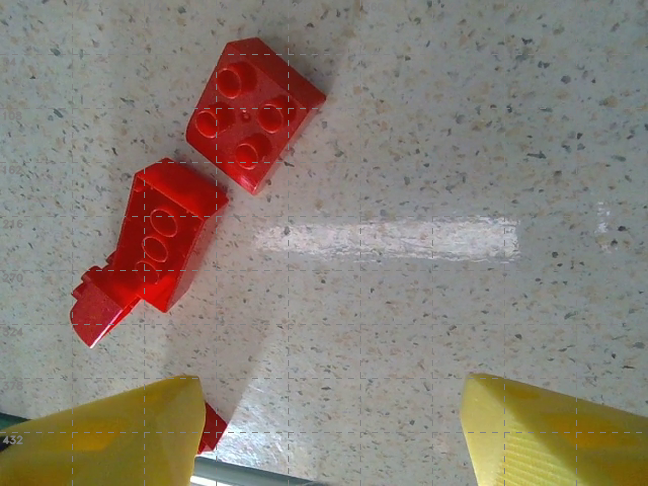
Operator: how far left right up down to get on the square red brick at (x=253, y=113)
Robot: left: 2.4 cm; up: 5.5 cm
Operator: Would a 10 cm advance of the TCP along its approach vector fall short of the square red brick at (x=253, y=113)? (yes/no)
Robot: no
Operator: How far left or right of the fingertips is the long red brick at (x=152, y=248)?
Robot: left: 7.5 cm
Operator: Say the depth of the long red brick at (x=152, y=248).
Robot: about 16.8 cm
